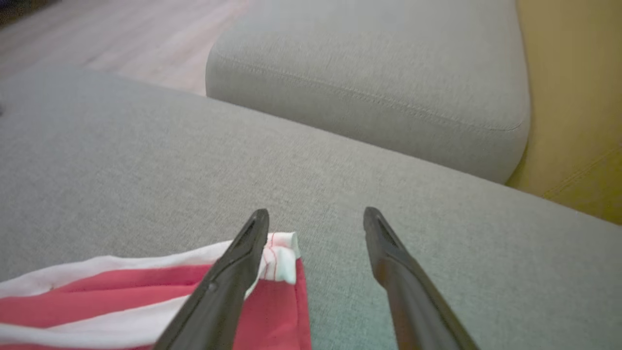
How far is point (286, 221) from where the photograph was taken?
19.1 centimetres

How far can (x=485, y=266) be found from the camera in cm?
16.8

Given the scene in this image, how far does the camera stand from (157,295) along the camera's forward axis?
154 mm

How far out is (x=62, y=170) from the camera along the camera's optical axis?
0.24 metres

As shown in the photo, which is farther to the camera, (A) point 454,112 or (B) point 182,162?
(A) point 454,112

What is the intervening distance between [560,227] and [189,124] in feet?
1.21

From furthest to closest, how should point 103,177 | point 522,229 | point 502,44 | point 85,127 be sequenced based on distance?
point 502,44 → point 85,127 → point 103,177 → point 522,229

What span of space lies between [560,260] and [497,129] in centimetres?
20.1

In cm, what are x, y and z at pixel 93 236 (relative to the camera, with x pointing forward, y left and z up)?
(18.8, 17.6, -3.4)

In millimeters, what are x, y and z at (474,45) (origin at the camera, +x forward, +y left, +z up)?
(379, -264, 242)

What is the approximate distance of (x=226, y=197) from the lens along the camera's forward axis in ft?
0.68

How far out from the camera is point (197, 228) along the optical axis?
0.19 m

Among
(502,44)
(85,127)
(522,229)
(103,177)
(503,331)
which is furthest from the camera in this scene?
(502,44)

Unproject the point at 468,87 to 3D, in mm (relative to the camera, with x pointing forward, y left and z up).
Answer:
(330, -219, 151)

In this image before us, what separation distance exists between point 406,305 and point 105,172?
0.29 meters

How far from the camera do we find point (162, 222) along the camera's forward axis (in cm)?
19.3

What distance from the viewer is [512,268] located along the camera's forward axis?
167 millimetres

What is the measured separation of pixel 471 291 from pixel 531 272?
0.170 ft

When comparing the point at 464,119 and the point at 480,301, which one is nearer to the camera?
the point at 480,301

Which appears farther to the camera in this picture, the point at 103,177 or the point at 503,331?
the point at 103,177

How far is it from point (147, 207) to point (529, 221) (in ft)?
1.06

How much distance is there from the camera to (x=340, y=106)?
1.191 ft

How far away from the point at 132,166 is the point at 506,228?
0.34 m
